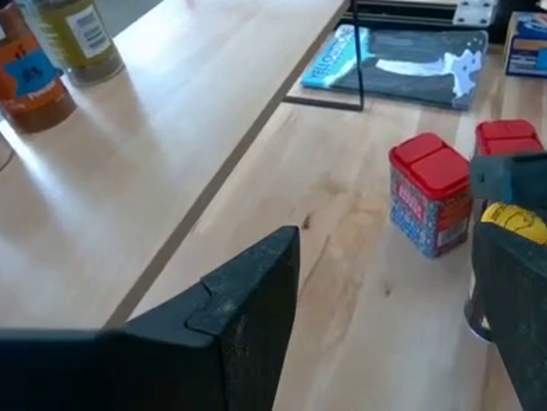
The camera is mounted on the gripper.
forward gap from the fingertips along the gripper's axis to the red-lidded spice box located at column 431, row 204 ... 21.1 centimeters
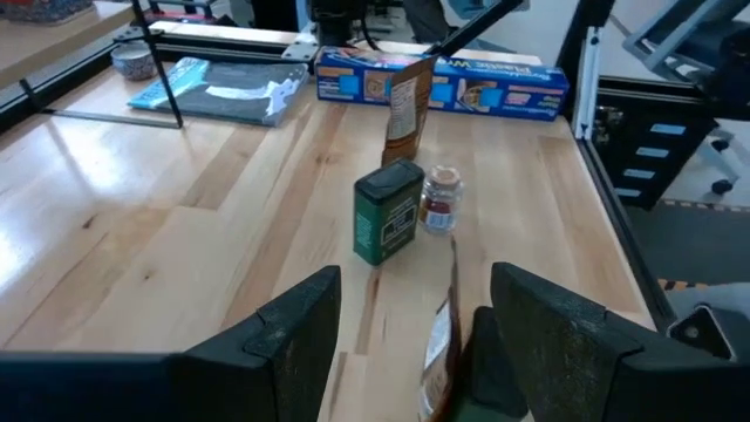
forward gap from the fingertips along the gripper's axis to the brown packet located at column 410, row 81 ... 31.2 centimeters
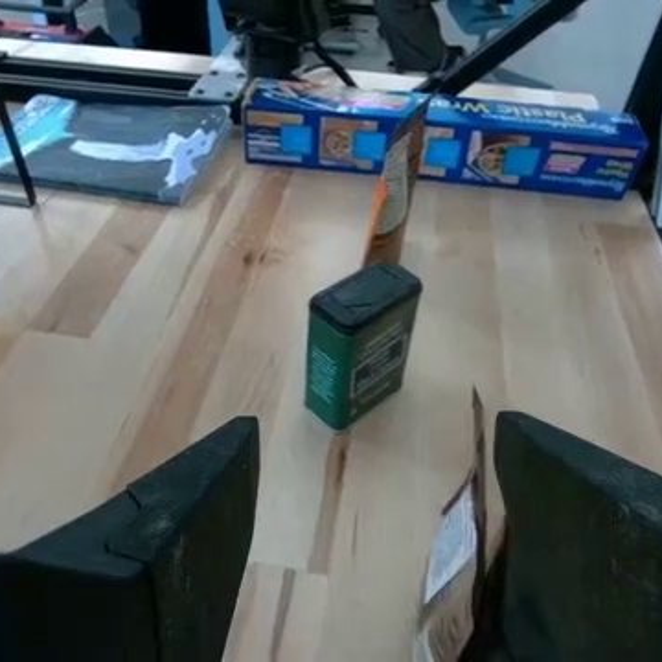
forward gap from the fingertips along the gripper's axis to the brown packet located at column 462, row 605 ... 4.2 centimeters
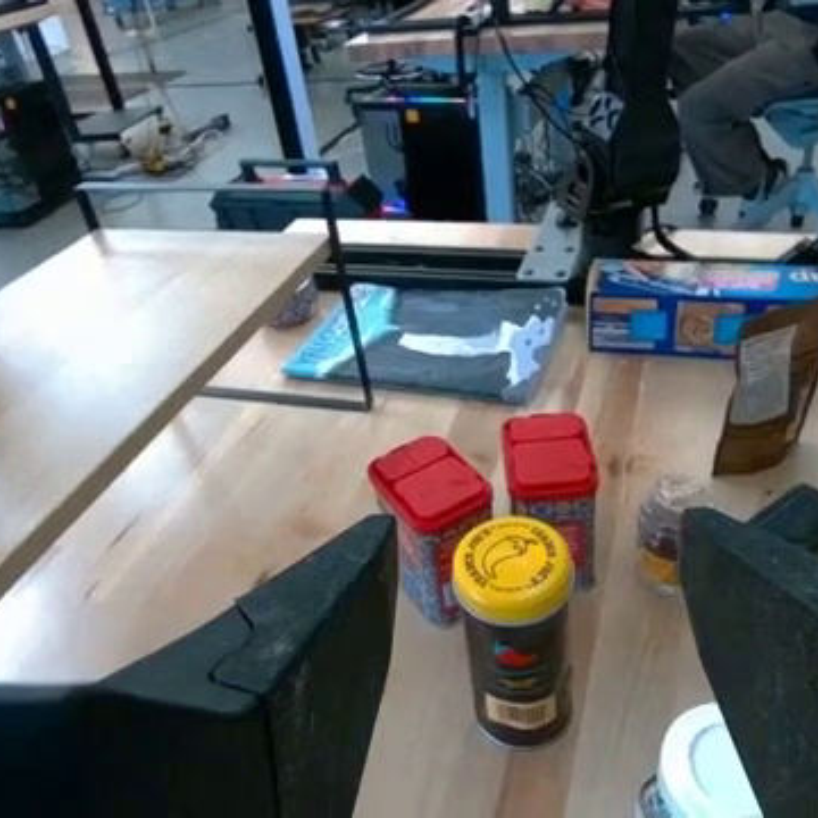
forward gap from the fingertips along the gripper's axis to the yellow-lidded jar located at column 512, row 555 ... 16.8 centimeters
